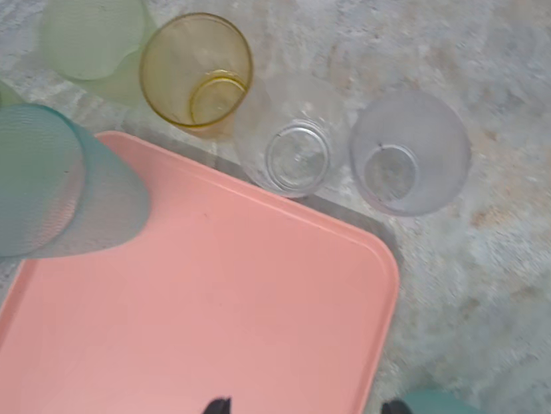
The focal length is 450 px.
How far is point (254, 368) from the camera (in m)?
0.327
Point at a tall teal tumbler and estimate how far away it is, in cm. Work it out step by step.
Position in the image: (45, 194)
Endpoints: (44, 106), (49, 256)
Size in pixels = sqrt((49 - 44)^2 + (256 - 106)^2) = 150 px
Real size ≈ 7.7 cm
Distance = focal length * real size / size in pixels = 450 * 7.7 / 150 = 23.1 cm
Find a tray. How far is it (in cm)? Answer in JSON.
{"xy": [244, 299], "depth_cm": 33.6}
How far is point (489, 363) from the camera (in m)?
0.325
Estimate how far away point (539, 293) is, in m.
0.332
